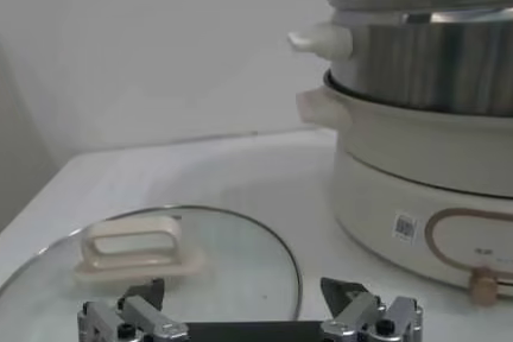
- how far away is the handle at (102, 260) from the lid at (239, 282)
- 12.7 centimeters.
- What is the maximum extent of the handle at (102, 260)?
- 8.8 centimeters.
